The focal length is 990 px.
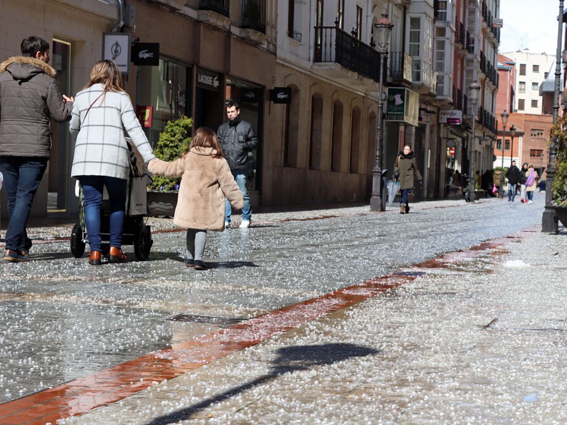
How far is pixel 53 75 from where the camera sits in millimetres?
9410

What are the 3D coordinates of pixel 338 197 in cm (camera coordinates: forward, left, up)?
(3345, -188, 52)

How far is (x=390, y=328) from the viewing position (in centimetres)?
600

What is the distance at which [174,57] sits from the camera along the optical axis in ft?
67.7

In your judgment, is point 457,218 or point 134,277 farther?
point 457,218

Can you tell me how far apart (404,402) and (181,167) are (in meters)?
5.40

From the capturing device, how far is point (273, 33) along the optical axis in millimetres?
26597

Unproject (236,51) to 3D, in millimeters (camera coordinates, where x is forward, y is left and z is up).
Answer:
(23917, 1126, 3888)

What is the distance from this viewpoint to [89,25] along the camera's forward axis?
17484 mm

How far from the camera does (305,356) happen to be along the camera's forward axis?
16.4 feet

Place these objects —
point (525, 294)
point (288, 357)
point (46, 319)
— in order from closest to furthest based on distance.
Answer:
point (288, 357)
point (46, 319)
point (525, 294)

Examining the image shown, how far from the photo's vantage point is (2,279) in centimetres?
771

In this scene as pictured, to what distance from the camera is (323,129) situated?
31490 millimetres

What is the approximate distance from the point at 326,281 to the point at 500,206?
28.8m

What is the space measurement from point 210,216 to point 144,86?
11159 mm

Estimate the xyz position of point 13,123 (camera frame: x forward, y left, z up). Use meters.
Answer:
(9.08, 2.48, 0.81)

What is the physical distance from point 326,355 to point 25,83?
524 centimetres

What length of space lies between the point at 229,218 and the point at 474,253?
4.71m

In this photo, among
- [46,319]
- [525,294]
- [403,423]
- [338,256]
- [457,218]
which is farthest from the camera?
[457,218]

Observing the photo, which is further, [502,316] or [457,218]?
[457,218]

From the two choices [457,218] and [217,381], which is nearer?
[217,381]

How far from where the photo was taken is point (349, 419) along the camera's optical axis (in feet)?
12.4

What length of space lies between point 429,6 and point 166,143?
29.6m
